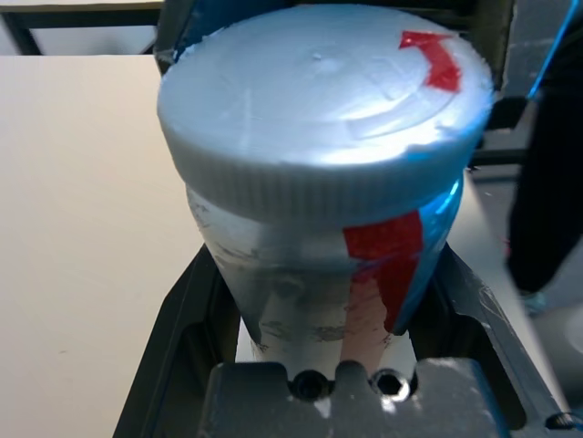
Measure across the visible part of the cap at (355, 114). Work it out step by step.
Real size: about 5.3 cm
Opposite edges: (158, 114), (487, 114)
Size in pixels = 487 - 158 = 329 px
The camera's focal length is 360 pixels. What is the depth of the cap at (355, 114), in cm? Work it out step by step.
Depth = focal length * real size / size in pixels = 360 * 5.3 / 329 = 5.8 cm
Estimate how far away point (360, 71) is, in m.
0.062
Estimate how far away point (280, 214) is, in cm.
5.6
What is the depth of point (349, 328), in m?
0.078
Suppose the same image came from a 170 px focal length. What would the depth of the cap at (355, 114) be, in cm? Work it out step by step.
Depth = focal length * real size / size in pixels = 170 * 5.3 / 329 = 2.7 cm
